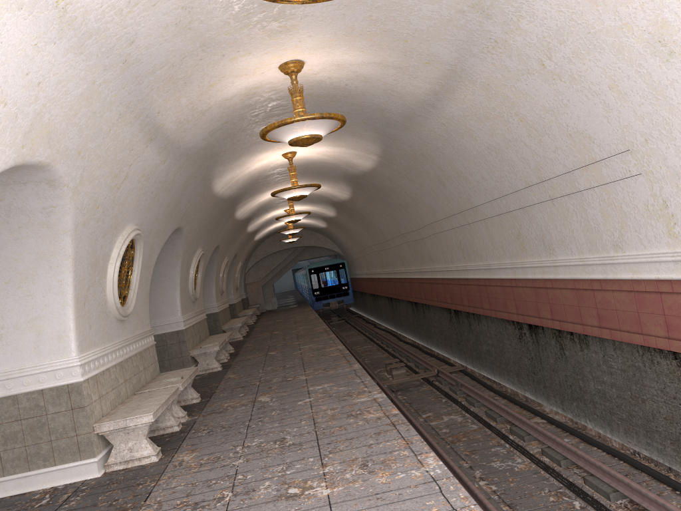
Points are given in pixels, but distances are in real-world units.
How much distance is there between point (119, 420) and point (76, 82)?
3421mm

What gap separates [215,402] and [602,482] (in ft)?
17.4

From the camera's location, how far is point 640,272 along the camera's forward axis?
569 centimetres

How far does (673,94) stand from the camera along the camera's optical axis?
4.41 metres

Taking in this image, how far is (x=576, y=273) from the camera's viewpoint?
6.95 metres

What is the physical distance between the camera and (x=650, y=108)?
472 centimetres

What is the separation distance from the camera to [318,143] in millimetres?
11007

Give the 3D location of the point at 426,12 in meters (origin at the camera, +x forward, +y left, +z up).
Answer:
(5.42, -0.79, 2.23)

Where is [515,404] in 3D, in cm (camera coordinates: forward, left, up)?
(932, -276, -236)

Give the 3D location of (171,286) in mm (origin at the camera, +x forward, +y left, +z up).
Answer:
(11905, 3403, -624)

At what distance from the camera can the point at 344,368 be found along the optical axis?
31.4 ft

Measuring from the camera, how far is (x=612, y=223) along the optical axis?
5.98 metres

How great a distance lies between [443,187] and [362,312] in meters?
20.0

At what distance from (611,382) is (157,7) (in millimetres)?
6117

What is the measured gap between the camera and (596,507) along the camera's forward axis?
5.78 meters

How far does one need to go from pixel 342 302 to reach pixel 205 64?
25.8 meters

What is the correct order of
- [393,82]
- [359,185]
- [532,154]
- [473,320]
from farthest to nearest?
1. [359,185]
2. [473,320]
3. [393,82]
4. [532,154]

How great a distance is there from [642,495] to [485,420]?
3765mm

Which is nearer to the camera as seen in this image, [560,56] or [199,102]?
[560,56]

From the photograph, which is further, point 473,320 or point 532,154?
point 473,320

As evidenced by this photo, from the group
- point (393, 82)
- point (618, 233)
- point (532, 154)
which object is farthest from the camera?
point (393, 82)

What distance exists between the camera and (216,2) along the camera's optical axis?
4.78 metres

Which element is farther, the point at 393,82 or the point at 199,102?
the point at 393,82
